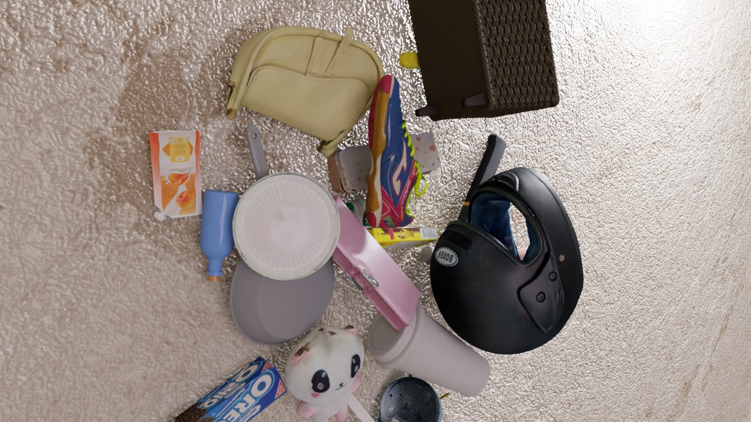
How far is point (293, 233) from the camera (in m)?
0.770
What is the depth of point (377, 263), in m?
0.855
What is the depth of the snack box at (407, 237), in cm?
97.2
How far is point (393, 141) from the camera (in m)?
0.811
